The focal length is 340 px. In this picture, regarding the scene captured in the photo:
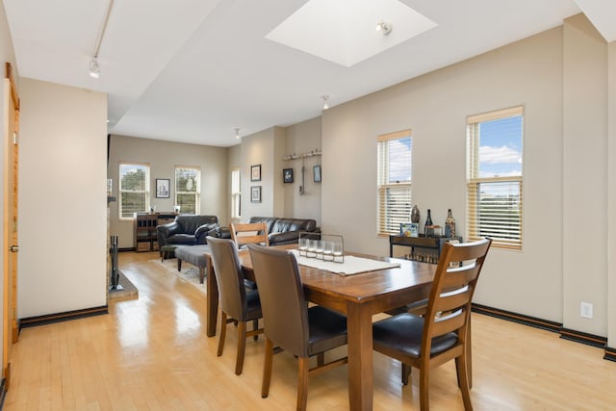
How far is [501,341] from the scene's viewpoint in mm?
2863

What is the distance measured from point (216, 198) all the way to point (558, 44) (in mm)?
8121

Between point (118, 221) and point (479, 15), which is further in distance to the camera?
point (118, 221)

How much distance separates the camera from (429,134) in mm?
4078

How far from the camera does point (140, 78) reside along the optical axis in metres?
3.30

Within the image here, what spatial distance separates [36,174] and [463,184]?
4.37 meters

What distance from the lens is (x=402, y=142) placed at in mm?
4492

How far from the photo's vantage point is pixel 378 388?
2.16 metres

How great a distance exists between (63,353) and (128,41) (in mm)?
2444

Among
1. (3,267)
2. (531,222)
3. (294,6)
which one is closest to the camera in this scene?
(3,267)

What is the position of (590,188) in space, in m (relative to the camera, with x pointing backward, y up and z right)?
(-2.82, 0.14, 2.34)

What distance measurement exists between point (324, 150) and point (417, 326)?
13.3 ft

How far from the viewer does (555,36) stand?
10.1 feet

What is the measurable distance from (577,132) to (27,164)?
499 cm

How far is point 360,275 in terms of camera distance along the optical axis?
2064 millimetres

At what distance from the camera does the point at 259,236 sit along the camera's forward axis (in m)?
3.38

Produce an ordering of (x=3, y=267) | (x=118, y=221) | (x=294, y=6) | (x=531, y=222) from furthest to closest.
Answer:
(x=118, y=221), (x=531, y=222), (x=294, y=6), (x=3, y=267)

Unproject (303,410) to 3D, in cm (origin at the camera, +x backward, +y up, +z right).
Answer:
(-181, -109, -2)

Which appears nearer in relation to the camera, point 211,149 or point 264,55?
point 264,55

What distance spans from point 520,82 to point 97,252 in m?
4.64

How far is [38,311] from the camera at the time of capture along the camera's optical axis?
10.8 ft

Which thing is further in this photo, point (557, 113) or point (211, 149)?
point (211, 149)

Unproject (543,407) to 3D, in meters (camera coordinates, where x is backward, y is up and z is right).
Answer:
(-1.93, -1.15, 1.33)
